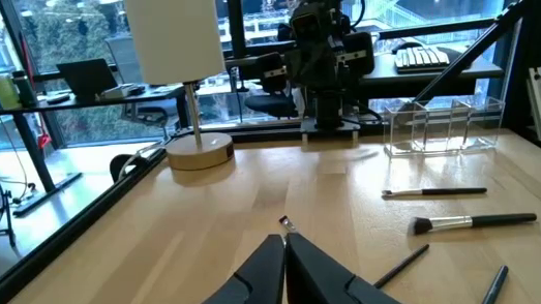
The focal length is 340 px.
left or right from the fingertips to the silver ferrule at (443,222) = right
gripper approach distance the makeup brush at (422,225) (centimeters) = 25.6
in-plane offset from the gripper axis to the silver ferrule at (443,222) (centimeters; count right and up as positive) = (21.3, -11.7)
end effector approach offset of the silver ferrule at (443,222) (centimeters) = 26.3
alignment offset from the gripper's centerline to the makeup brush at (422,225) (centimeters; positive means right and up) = (18.5, -11.7)
